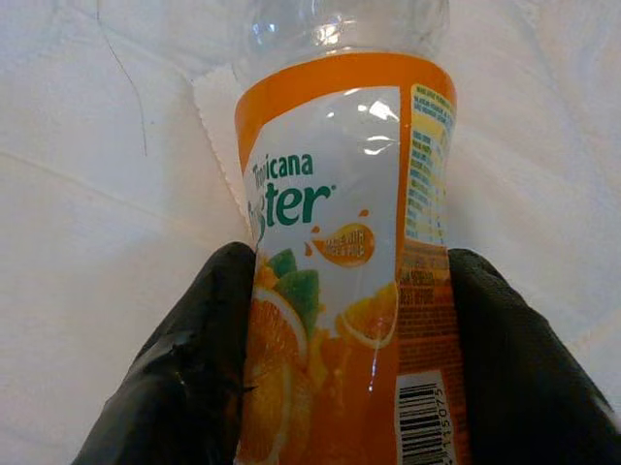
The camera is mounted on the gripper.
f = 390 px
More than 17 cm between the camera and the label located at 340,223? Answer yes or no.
No
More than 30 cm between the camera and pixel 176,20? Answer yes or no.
No
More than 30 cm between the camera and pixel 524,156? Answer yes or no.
No
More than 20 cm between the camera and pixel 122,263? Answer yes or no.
No
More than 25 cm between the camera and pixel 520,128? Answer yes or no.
No
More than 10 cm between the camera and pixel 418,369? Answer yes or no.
No
